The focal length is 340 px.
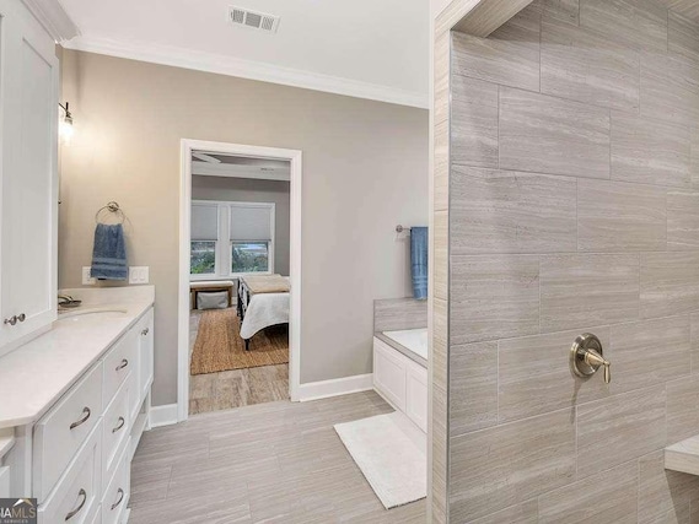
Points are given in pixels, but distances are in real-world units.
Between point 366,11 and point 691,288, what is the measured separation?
7.22ft

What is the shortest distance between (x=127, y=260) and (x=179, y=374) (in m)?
0.94

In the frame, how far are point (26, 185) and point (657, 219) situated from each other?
2.44 m

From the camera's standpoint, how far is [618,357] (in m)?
1.24

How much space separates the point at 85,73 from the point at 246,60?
1099mm

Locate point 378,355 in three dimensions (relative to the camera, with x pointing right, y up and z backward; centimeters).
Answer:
(27, -84, -304)

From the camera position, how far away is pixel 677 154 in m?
1.34

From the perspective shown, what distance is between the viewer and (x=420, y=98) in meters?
3.22

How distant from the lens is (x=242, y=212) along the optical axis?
24.0 feet

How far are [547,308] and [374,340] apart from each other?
7.07 feet

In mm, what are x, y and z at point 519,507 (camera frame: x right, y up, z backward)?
(550, -797, -1088)

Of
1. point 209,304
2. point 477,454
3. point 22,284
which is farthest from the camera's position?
point 209,304

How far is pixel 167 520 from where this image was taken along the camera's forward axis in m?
1.66

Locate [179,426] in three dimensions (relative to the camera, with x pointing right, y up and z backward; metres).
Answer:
(-1.26, -1.23, -2.52)

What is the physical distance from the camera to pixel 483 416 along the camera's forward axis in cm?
103

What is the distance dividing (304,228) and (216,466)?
5.93 ft

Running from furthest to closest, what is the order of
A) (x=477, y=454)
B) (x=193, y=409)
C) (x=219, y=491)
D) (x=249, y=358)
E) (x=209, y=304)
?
(x=209, y=304), (x=249, y=358), (x=193, y=409), (x=219, y=491), (x=477, y=454)

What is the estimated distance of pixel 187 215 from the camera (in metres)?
2.60

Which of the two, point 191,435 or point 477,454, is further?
point 191,435

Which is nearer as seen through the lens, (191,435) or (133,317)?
(133,317)

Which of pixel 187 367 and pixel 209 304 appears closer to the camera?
pixel 187 367

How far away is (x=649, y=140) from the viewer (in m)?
1.28

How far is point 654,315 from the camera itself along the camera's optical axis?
1296 mm
